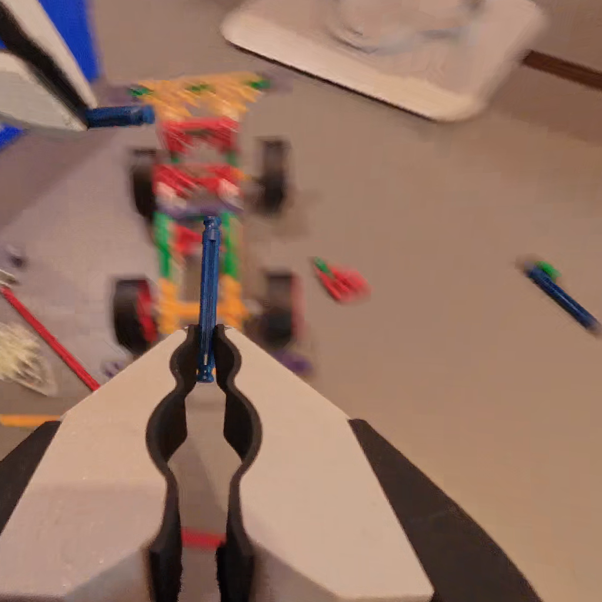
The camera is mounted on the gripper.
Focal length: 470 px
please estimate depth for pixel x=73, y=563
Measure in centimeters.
Roughly 5.7 cm.
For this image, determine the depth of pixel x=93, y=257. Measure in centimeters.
Roughly 32.2 cm.
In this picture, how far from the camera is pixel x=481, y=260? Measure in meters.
Roughly 0.340 m.
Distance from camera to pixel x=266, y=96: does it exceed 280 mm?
Yep.
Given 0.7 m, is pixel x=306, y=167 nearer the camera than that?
Yep.
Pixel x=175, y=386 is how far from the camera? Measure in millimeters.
Roughly 99 mm.
